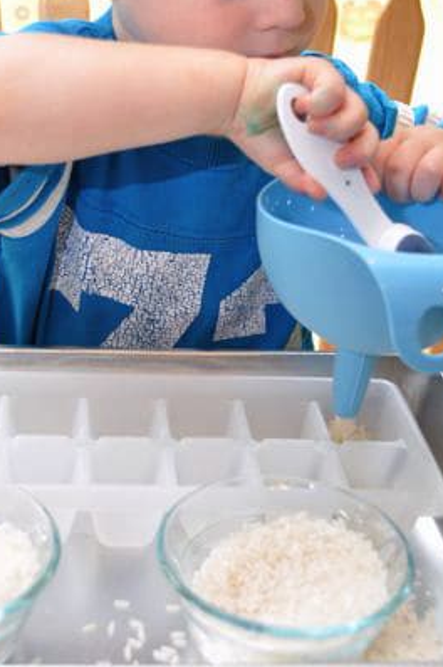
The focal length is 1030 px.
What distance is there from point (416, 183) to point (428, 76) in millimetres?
2269

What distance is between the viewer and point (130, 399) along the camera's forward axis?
0.77 metres

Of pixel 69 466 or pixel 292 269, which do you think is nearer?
pixel 292 269

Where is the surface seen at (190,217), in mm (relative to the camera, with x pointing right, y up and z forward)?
(-30, 113, 999)

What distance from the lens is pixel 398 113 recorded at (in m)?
0.99

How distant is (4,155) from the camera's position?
2.50 ft

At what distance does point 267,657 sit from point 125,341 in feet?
1.69

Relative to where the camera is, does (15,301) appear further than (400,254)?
Yes

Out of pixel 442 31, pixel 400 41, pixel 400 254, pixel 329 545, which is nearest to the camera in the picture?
pixel 400 254

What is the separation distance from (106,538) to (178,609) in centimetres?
7

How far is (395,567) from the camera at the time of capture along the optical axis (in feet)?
1.95

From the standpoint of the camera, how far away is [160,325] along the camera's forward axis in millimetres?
1001

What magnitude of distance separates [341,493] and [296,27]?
353 millimetres

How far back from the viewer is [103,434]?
2.51 feet

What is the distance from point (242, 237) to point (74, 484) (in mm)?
411

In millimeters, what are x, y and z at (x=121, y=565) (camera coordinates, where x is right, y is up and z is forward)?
(-62, -143, 646)

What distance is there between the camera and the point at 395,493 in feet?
2.28

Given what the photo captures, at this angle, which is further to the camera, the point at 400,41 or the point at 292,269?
the point at 400,41

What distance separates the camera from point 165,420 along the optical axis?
0.75 meters

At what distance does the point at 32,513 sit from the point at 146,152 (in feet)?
1.56

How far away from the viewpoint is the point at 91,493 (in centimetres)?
66

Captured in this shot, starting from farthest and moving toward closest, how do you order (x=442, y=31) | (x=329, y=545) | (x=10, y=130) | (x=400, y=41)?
(x=442, y=31), (x=400, y=41), (x=10, y=130), (x=329, y=545)

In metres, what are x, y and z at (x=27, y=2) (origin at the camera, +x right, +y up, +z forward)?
(-0.38, 0.65, 1.96)
